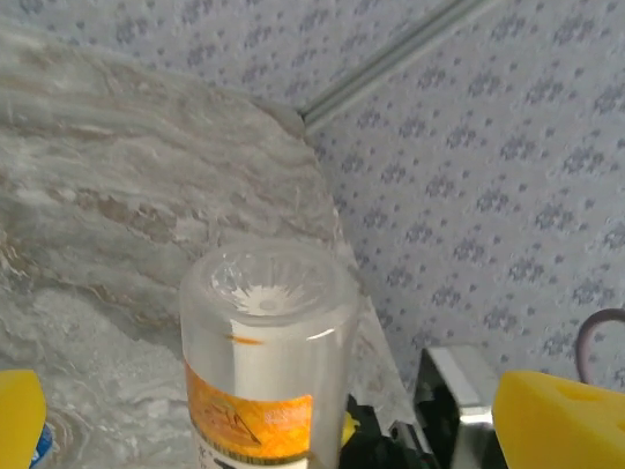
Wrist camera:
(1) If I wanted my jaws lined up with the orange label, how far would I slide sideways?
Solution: 0.1 centimeters to the right.
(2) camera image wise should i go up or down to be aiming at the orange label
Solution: Down.
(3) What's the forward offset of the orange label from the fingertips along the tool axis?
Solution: 2.8 centimeters.
